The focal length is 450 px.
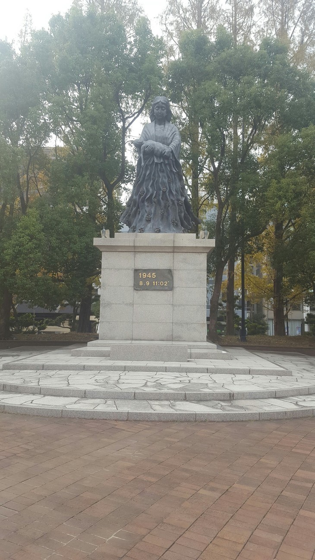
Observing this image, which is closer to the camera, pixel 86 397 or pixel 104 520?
pixel 104 520

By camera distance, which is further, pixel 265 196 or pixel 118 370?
pixel 265 196

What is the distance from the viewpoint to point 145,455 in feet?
14.6

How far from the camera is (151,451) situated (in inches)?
180

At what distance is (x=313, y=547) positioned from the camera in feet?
9.14

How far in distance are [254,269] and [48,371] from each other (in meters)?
51.4

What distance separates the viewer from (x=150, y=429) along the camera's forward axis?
537 centimetres

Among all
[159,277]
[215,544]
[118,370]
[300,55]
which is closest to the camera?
[215,544]

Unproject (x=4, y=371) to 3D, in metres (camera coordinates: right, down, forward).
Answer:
(-3.06, 1.84, 9.01)

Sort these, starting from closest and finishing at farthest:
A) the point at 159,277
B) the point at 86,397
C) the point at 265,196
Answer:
the point at 86,397 < the point at 159,277 < the point at 265,196

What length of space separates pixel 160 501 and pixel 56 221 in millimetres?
14598

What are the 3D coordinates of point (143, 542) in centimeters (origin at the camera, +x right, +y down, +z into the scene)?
(-9, 163, 279)

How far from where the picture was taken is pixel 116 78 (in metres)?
18.4

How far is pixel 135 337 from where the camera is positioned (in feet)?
37.1

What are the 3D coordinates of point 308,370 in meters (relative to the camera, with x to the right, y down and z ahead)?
(3.53, 2.10, 10.48)

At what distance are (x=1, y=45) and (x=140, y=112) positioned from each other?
642cm

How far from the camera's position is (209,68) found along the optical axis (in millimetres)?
18609

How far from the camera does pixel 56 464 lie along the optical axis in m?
4.17

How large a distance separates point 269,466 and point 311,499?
0.72 meters

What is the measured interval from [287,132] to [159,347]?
40.3ft

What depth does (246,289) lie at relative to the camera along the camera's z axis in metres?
29.8

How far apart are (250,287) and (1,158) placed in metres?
17.5

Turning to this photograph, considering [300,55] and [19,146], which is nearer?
[19,146]
